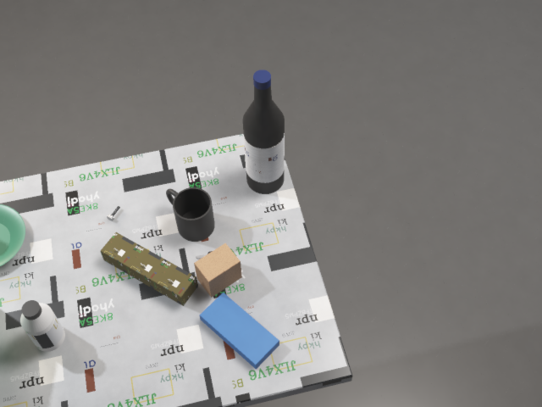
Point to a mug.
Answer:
(192,209)

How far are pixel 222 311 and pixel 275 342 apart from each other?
11.2 centimetres

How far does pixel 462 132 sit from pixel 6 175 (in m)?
1.618

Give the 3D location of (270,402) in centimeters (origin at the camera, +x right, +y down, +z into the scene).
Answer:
(-0.1, 57.1, 213.5)

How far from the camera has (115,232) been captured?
1393 mm

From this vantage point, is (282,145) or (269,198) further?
(269,198)

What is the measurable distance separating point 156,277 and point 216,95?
152.7cm

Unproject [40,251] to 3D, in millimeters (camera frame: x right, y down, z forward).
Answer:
(-441, 91, 1417)

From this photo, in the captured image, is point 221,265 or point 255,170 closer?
point 221,265

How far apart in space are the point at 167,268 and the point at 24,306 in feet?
0.847

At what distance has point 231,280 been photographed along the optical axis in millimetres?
1361

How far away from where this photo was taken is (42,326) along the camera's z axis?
4.057ft

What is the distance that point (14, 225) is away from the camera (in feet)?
4.709

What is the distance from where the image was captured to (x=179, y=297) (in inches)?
52.08

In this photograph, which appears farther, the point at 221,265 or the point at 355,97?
the point at 355,97

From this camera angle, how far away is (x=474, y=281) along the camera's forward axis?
233.8 cm

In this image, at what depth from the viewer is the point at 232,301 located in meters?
1.331

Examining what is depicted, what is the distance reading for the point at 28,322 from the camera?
1229mm
